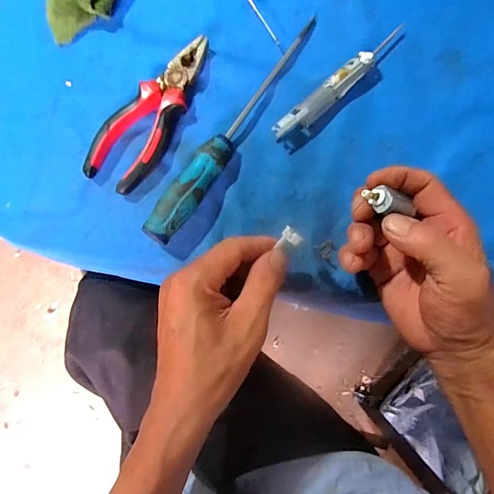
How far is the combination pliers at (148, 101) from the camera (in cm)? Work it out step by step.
Edges: (208, 41), (115, 189)
Physical size across the view ≈ 16.0 cm
Size in pixels = √((208 - 115)² + (189 - 41)²) = 175 px
Focal length ≈ 370 px
Depth = focal length · physical size / size in pixels = 370 · 16.0 / 175 = 33.8 cm
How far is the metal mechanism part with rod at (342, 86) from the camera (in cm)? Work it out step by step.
Edges: (275, 138), (401, 28)
Physical size across the view ≈ 14.8 cm
Size in pixels = √((401 - 275)² + (138 - 28)²) = 167 px
Depth = focal length · physical size / size in pixels = 370 · 14.8 / 167 = 32.8 cm
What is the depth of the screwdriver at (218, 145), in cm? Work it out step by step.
Edges: (315, 21), (145, 234)
Physical size across the view ≈ 23.9 cm
Size in pixels = √((315 - 145)² + (234 - 21)²) = 273 px
Depth = focal length · physical size / size in pixels = 370 · 23.9 / 273 = 32.4 cm
